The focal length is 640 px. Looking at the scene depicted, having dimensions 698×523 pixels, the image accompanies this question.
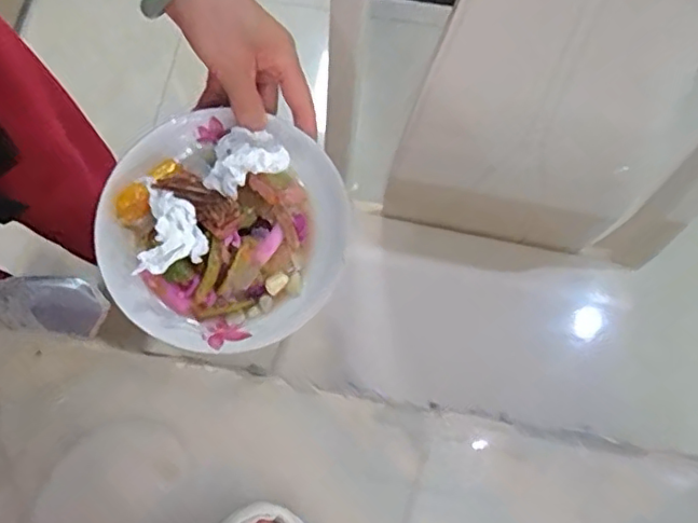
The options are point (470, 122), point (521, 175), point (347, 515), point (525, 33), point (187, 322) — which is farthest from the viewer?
point (521, 175)

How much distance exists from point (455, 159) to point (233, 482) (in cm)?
36.5

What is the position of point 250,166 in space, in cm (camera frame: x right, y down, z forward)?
(-6.7, -6.5, 43.6)

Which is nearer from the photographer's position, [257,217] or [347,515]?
[347,515]

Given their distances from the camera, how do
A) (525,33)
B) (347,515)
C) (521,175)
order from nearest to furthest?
(347,515), (525,33), (521,175)

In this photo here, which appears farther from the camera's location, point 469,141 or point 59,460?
point 469,141

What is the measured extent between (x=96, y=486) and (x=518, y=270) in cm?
54.0

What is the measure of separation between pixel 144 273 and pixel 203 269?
0.041m

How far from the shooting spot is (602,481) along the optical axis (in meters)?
0.386

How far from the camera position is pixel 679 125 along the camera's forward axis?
1.691 ft

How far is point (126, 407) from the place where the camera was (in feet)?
1.269

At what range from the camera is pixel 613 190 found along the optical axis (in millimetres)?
593

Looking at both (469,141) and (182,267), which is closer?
(182,267)

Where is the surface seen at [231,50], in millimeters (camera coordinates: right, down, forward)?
(-75, -135, 404)

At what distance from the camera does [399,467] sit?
380mm

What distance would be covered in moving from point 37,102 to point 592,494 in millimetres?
625

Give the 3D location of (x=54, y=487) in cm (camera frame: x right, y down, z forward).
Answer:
(-17.3, 13.3, 37.4)

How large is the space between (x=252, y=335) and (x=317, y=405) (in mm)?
72

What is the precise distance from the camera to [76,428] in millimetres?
383

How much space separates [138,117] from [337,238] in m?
1.182

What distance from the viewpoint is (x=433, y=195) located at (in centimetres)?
71.3

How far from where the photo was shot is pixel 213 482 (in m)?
0.377

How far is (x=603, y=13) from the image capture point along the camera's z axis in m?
0.460
